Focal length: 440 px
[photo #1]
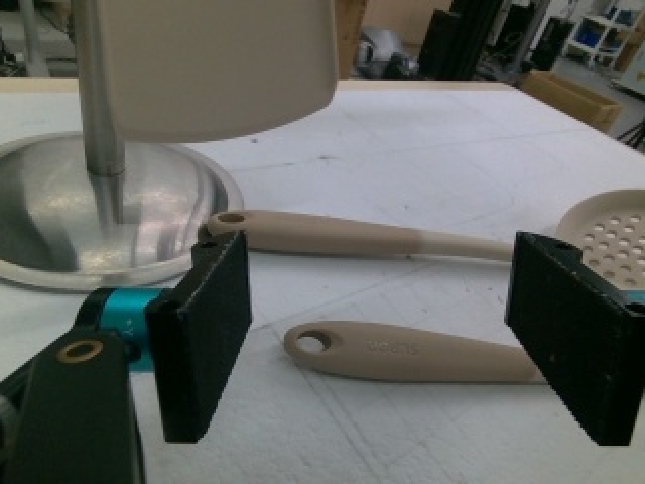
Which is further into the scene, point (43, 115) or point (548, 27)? Point (548, 27)
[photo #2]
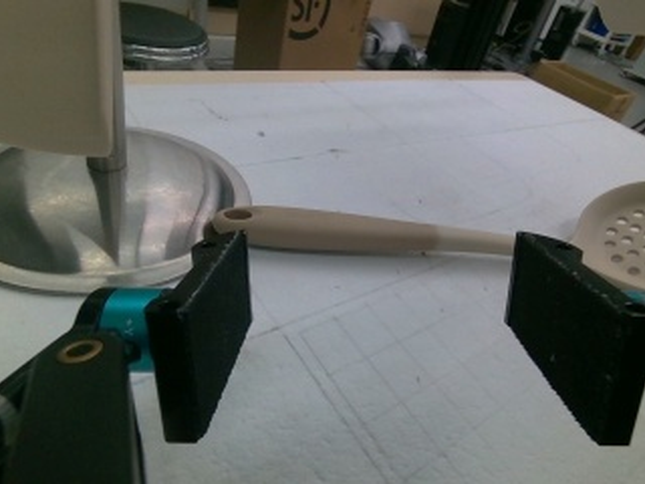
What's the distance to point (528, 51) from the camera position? 3.185 m
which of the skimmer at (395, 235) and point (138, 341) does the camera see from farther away The skimmer at (395, 235)
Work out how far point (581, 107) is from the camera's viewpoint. 0.604 m
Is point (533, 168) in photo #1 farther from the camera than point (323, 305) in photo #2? Yep
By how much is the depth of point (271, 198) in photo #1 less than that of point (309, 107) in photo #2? 0.101 m
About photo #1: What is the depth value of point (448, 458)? 0.172 m
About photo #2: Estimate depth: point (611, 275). 0.272 m
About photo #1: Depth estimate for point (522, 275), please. 0.104 m
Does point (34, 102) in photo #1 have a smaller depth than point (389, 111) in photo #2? Yep
